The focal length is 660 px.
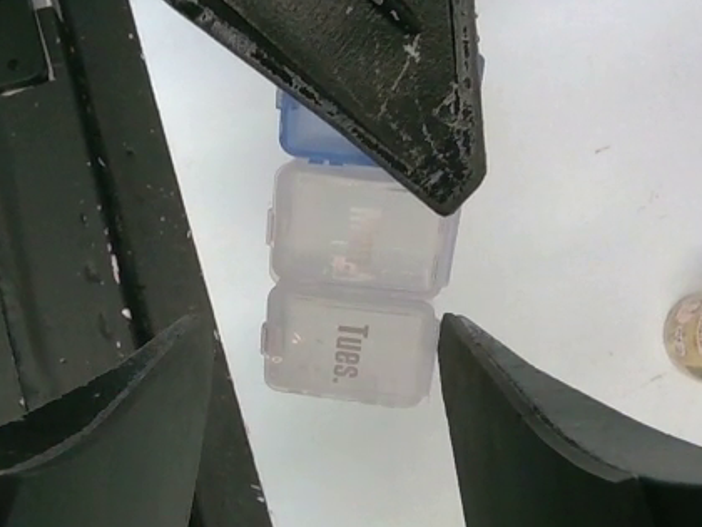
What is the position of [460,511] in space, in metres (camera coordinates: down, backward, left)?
(0.129, -0.344, -0.057)

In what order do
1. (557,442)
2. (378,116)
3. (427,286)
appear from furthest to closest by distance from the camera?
1. (427,286)
2. (378,116)
3. (557,442)

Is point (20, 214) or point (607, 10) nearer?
point (20, 214)

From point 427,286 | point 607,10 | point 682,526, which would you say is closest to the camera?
point 682,526

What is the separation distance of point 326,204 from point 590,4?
318mm

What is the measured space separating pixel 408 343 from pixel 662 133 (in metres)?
0.286

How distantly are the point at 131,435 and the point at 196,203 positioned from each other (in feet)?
0.896

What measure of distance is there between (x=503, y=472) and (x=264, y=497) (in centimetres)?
26.7

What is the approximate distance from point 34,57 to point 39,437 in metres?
0.321

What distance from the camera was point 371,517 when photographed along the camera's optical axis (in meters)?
0.339

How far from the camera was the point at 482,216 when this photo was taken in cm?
36.5

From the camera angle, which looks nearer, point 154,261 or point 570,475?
point 570,475

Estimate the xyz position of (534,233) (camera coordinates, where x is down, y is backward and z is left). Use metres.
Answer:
(-0.017, -0.367, -0.101)

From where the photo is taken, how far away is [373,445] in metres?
0.344

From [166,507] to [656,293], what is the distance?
332 millimetres

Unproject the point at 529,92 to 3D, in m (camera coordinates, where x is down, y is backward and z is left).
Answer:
(-0.098, -0.377, -0.102)

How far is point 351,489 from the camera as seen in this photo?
34.0 centimetres

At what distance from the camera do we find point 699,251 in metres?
0.375

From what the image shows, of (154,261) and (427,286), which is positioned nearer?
(427,286)

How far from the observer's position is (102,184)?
34.6cm

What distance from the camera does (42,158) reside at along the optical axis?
1.112 ft

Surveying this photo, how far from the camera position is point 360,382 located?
6.72 inches

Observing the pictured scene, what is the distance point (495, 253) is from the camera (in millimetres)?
363
